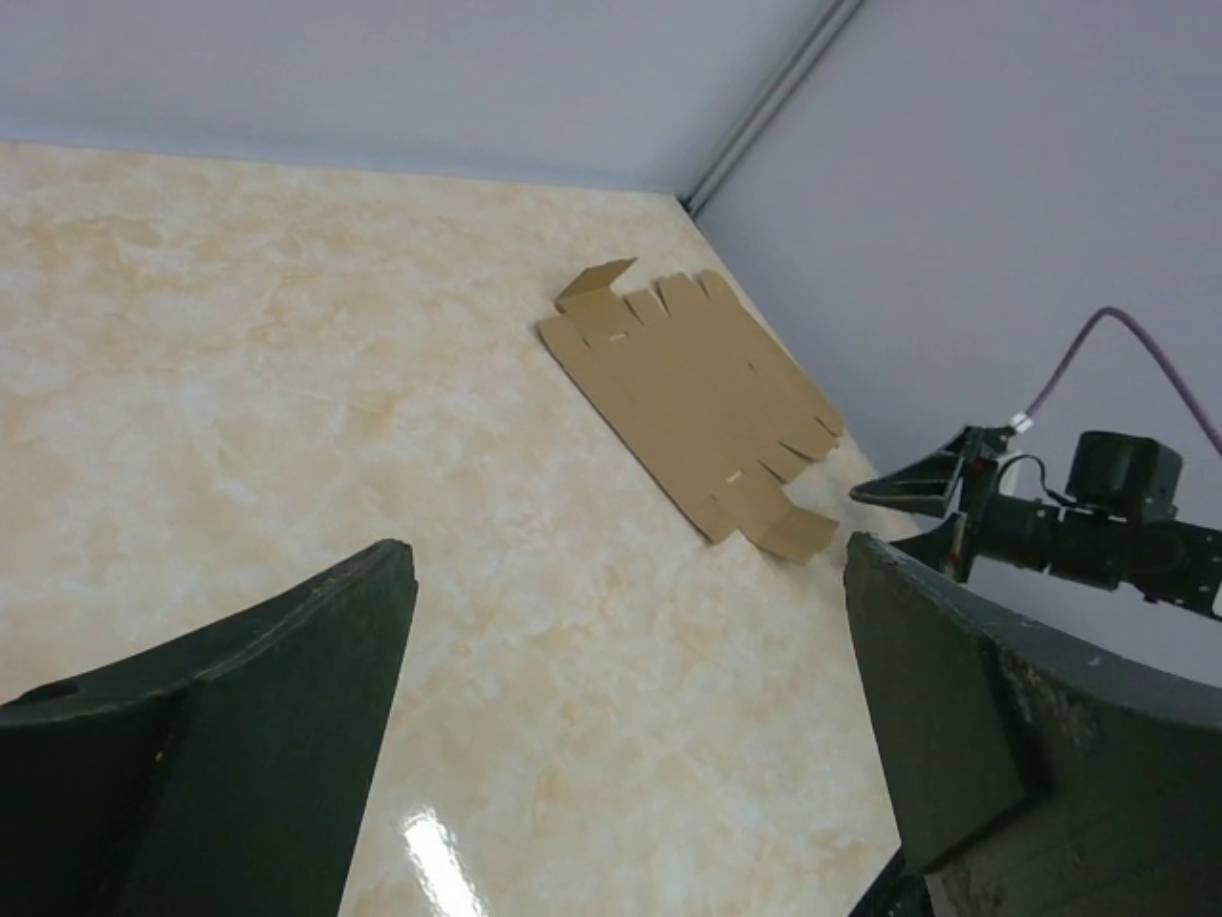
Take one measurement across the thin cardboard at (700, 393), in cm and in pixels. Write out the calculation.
Actual size ≈ 34.0 cm
Endpoints: (594, 267), (827, 543)
Size in pixels = √((827 − 594)² + (543 − 267)²) = 361 px
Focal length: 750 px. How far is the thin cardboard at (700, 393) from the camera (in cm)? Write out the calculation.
Distance = focal length × actual size ÷ size in pixels = 750 × 34.0 ÷ 361 = 70.6 cm
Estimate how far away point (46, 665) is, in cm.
34.1
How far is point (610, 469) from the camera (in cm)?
61.7
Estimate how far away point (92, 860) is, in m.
0.064
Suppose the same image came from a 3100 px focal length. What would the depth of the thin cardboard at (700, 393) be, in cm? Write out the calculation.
Distance = focal length × actual size ÷ size in pixels = 3100 × 34.0 ÷ 361 = 292.0 cm
